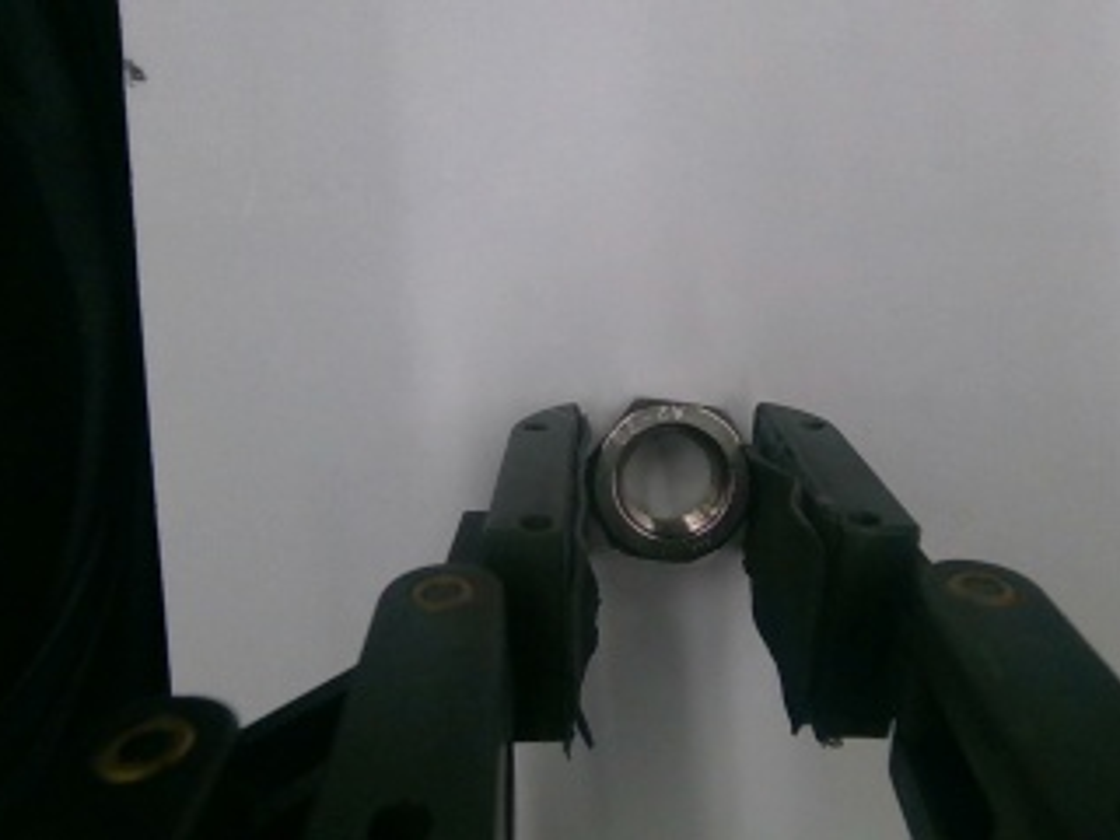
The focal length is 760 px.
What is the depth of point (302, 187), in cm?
10.8
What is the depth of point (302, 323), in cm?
10.9
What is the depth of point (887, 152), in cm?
10.9
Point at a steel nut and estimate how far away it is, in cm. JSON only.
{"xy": [652, 533], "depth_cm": 8.8}
